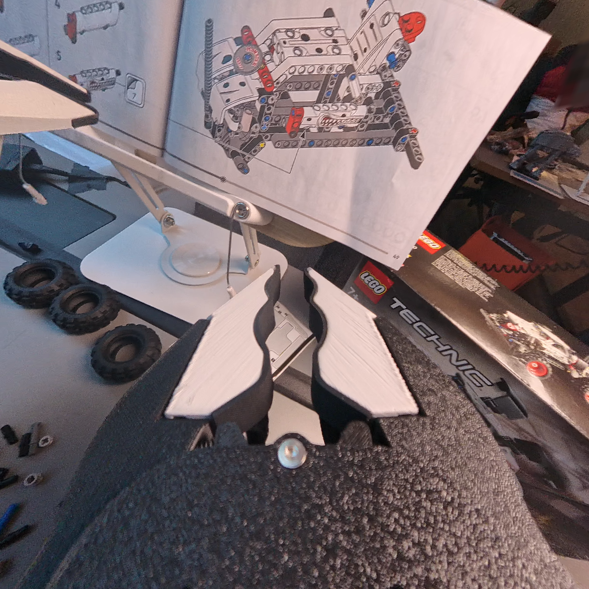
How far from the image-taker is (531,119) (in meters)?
1.245

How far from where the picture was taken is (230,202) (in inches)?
6.54

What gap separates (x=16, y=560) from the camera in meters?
0.160

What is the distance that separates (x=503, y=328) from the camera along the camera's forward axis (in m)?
0.184

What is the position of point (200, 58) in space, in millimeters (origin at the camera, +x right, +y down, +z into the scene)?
(-55, -138, 144)

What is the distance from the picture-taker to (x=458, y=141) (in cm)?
13.7

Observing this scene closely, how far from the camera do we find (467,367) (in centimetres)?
18.4

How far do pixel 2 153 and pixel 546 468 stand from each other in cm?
68.5

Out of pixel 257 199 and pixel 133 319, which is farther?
pixel 133 319

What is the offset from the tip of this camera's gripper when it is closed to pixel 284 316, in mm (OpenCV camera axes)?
(-13, 42, 160)

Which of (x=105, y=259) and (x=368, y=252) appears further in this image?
(x=105, y=259)

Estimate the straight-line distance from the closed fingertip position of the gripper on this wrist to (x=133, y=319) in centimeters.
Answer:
22.0

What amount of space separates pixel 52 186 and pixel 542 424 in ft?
2.014

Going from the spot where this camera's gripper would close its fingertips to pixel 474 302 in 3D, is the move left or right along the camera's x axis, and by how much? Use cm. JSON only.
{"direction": "right", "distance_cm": 14.2}

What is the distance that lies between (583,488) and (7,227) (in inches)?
23.49

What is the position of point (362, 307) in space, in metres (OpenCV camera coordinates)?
(0.028, 0.005, 0.101)

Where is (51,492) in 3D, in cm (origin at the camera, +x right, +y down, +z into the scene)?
(-17.8, 14.6, 18.2)

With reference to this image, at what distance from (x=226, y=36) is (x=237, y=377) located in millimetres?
180

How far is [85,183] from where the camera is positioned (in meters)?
0.386

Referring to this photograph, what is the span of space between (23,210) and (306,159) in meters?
0.410

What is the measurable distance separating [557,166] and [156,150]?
1.700 metres

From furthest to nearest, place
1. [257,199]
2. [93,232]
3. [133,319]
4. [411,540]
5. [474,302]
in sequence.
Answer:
1. [93,232]
2. [133,319]
3. [474,302]
4. [257,199]
5. [411,540]

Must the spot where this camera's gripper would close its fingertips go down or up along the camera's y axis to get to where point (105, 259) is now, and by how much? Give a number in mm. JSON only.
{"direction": "up", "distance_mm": 29}

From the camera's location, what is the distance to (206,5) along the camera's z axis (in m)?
0.136

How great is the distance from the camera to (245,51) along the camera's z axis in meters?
0.137

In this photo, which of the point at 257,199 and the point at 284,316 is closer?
the point at 257,199

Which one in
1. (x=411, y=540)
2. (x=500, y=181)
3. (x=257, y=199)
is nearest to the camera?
(x=411, y=540)
